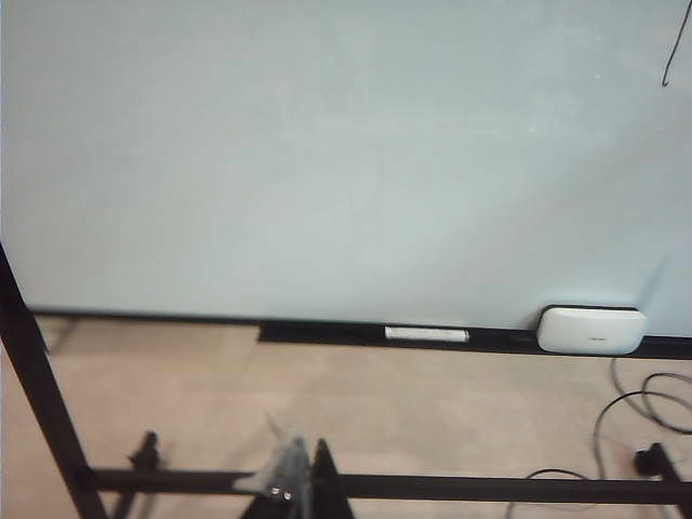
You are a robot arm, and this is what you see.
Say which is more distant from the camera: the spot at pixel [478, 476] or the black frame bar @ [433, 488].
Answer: The spot at pixel [478, 476]
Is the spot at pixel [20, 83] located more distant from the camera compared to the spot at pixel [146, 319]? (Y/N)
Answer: N
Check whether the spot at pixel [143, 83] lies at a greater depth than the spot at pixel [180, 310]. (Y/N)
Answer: N
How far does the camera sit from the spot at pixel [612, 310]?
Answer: About 616 millimetres
